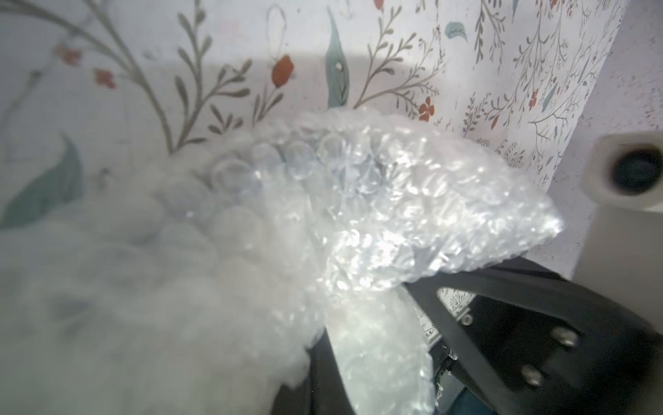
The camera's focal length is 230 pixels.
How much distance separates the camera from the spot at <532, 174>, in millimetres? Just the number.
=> 330
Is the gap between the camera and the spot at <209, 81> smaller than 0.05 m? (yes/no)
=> no
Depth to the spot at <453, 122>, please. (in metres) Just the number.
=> 0.158
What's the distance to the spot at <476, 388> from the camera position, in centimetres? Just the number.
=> 10.7
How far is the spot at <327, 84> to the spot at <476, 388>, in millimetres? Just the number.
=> 141
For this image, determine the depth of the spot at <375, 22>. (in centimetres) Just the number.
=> 9.2
